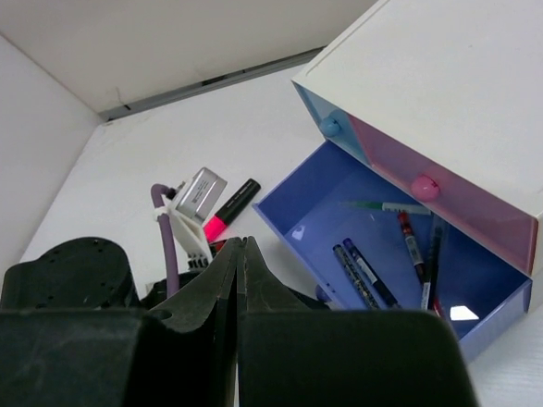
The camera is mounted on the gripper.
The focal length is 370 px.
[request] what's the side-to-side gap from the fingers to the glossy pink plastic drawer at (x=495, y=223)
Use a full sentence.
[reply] Centering the tool tip on the glossy pink plastic drawer at (x=495, y=223) calls for a sideways translation of 14.9 cm to the right.
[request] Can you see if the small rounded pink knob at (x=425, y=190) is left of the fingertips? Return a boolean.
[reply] False
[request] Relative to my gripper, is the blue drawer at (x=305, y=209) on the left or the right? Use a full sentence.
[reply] To bring the tool in line with the blue drawer at (x=305, y=209), nudge it right.
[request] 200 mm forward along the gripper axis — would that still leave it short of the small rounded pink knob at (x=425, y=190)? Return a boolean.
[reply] False
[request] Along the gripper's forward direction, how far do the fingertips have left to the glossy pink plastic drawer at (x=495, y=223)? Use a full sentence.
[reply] In the pointing direction, the distance still to close between the jaws and the glossy pink plastic drawer at (x=495, y=223) is 4.5 cm.
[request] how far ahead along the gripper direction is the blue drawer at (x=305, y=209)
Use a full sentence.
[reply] The forward distance from the fingertips along the tool axis to the blue drawer at (x=305, y=209) is 18.6 cm.
